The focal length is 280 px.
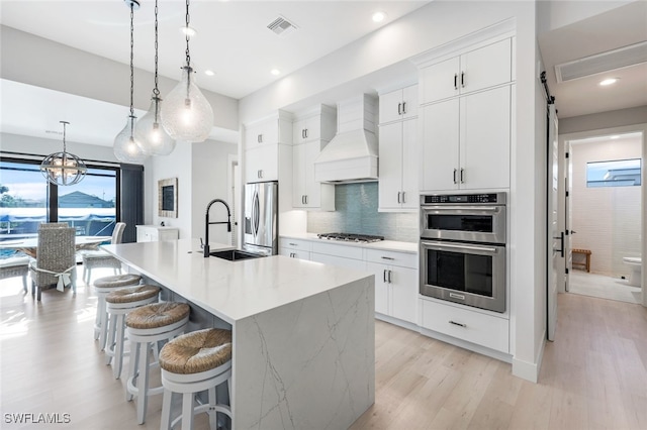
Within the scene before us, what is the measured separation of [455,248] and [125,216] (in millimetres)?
7414

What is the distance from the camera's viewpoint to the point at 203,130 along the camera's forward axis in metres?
2.14

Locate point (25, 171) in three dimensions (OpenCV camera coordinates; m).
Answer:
(-6.12, -0.90, 5.84)

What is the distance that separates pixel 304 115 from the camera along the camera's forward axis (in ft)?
14.3

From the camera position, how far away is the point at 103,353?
2572mm

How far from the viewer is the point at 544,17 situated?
225 centimetres

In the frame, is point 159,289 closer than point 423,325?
Yes

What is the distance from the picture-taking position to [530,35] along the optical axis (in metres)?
2.16

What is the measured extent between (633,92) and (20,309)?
807cm

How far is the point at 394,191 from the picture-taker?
11.0 ft

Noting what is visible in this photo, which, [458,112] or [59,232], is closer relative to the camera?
[458,112]

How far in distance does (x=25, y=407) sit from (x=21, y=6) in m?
3.50

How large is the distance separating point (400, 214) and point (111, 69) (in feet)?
13.9

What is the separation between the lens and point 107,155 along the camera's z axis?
671cm

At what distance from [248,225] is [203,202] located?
1.59 meters

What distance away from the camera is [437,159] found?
271cm

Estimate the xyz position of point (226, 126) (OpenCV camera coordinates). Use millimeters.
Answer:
(-1678, -1537, 4941)

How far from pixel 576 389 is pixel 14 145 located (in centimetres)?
911

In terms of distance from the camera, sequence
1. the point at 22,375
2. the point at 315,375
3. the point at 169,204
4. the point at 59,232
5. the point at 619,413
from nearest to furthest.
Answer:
the point at 315,375, the point at 619,413, the point at 22,375, the point at 59,232, the point at 169,204

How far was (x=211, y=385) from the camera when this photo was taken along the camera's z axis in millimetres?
1307

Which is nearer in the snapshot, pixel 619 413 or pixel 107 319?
pixel 619 413

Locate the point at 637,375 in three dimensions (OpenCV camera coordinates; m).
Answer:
(2.49, 1.28, 2.26)

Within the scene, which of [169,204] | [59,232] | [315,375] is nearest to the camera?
[315,375]
